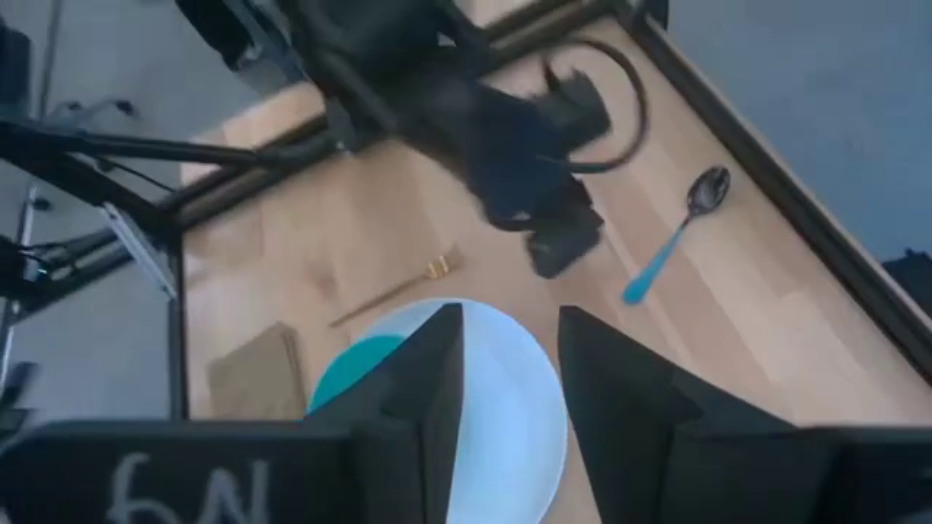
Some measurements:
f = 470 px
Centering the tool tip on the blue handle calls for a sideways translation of 169 mm to the right.
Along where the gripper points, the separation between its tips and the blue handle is 346 mm.
